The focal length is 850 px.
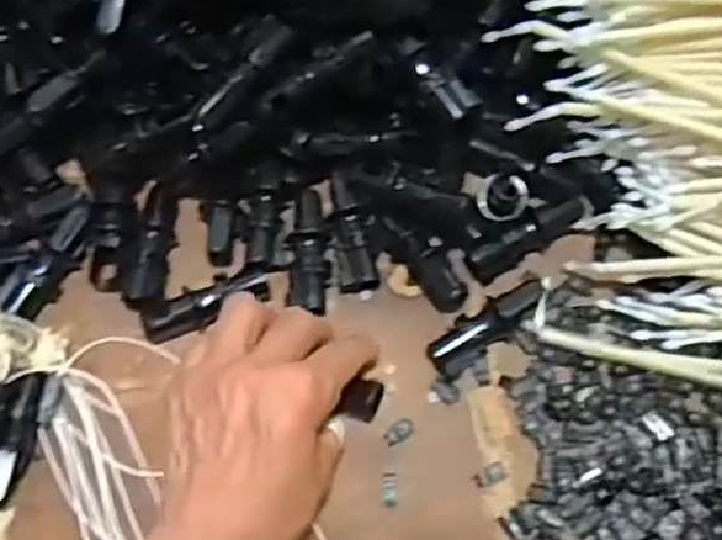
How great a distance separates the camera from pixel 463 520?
0.41m

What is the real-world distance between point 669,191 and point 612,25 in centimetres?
8.7

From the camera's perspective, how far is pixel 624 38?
419mm

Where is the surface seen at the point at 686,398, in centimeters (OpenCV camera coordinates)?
(16.3, 6.5, 42.1)

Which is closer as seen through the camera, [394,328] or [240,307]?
[240,307]

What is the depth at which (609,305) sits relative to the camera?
435mm

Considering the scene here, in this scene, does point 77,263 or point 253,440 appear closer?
point 253,440

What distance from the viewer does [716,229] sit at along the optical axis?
0.41 m

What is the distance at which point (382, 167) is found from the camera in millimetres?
446

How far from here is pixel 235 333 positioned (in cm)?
37.8

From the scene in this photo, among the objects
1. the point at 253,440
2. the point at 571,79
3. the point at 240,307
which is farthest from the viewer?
the point at 571,79

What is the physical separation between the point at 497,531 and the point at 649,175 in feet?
0.63

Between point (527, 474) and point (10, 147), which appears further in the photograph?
point (10, 147)

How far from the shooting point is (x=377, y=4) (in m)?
0.40

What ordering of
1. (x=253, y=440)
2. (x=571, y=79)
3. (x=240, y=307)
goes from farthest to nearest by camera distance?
(x=571, y=79) → (x=240, y=307) → (x=253, y=440)

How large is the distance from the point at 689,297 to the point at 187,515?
0.26 metres

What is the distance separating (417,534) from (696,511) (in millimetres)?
132

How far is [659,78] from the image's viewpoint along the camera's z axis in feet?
1.33

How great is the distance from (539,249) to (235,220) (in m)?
0.16

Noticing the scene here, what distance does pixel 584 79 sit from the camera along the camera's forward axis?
0.43 m

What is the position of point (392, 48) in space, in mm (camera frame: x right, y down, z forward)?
(16, -111, 426)

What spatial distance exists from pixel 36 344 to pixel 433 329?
0.20m

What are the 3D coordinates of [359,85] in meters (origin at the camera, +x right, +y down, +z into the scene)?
(-0.001, -0.096, 0.439)
